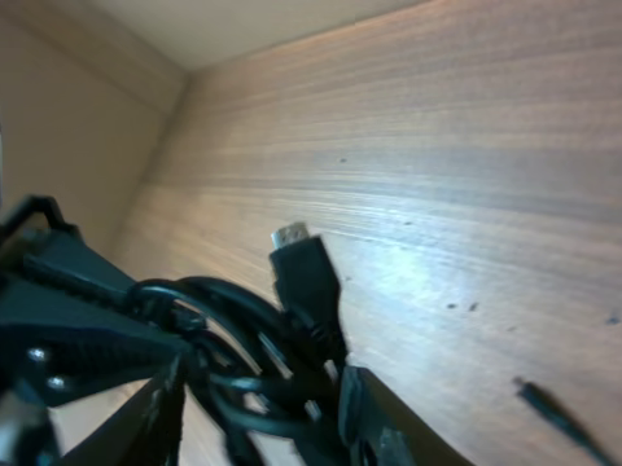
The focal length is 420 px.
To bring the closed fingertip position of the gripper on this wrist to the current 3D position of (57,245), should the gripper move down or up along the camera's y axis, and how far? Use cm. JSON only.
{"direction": "up", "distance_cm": 2.9}

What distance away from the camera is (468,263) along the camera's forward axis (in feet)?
1.110

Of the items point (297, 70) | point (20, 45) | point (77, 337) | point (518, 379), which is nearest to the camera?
point (77, 337)

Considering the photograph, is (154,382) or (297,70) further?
(297,70)

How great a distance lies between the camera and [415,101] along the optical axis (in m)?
0.438

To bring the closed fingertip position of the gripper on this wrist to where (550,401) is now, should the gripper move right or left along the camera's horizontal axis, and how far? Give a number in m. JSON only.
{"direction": "right", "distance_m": 0.155}

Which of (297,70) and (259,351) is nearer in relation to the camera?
(259,351)

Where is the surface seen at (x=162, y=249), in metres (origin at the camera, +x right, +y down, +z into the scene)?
(-0.260, 0.028, 0.714)

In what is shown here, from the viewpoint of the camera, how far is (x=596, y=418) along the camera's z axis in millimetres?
254

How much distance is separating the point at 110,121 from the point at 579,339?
89.1cm

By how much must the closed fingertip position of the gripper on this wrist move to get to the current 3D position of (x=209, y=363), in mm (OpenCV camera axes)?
(-23, 8, 41)

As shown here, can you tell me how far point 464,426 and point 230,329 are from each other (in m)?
0.238

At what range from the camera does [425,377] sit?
32.7 cm

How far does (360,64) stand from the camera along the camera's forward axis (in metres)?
0.521

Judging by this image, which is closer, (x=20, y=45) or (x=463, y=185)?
(x=463, y=185)

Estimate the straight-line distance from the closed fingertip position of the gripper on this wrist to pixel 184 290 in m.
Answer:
0.058

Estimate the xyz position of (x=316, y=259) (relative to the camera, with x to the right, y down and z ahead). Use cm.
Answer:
(0.1, 0.9, 13.7)

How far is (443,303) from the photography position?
33.9 centimetres

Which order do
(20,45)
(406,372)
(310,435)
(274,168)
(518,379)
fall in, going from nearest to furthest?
(310,435)
(518,379)
(406,372)
(274,168)
(20,45)

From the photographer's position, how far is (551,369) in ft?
0.909

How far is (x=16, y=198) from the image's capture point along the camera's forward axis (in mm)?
778

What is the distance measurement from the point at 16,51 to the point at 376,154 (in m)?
0.748

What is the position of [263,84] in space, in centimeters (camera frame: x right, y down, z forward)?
(-7.8, -24.1, 67.7)

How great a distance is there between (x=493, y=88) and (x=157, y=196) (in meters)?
0.642

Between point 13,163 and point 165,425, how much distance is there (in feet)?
2.975

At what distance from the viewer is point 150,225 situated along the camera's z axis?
78.8cm

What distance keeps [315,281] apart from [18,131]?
0.883m
